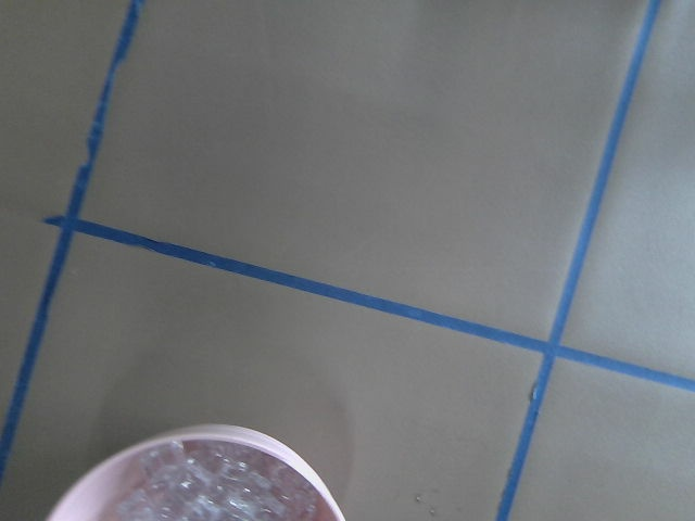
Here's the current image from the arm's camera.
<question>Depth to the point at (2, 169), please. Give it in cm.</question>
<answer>~38.3 cm</answer>
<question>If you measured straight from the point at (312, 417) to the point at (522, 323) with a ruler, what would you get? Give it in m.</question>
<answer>~0.190 m</answer>
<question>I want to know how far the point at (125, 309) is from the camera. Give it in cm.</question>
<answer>~39.3 cm</answer>
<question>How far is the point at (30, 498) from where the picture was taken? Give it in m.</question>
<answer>~0.388 m</answer>
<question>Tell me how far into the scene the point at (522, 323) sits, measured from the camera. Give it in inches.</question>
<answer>~16.5 in</answer>
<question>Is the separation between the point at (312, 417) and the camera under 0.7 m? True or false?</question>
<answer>true</answer>
